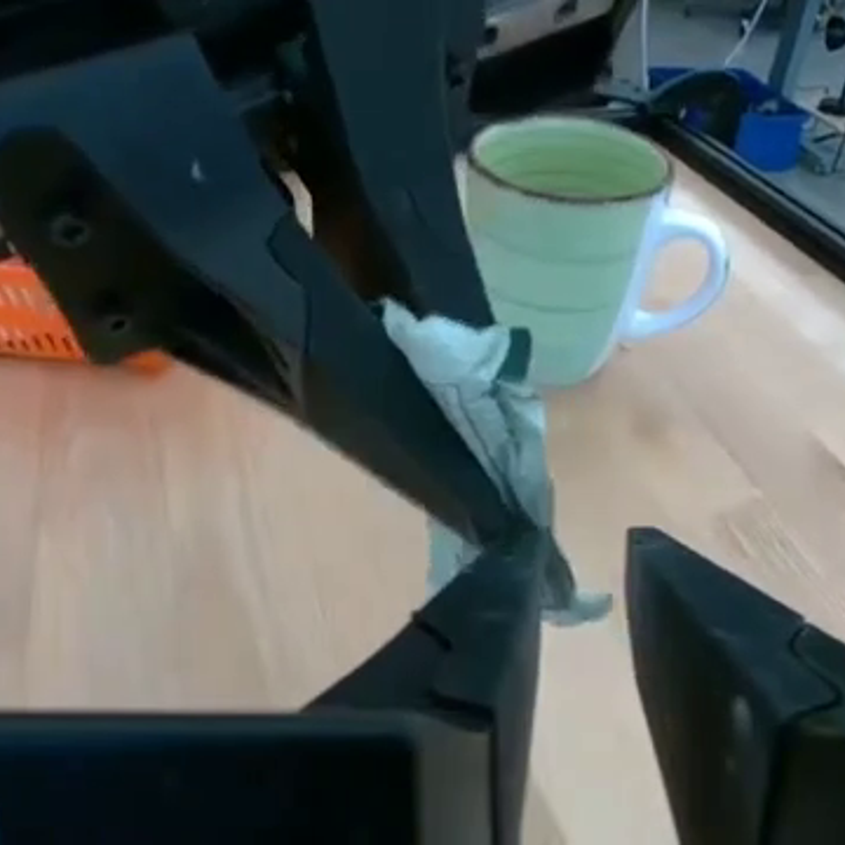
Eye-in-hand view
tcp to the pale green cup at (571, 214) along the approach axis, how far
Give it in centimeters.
The pale green cup at (571, 214): 20.8 cm.

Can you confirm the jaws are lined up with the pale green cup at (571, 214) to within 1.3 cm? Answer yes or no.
no

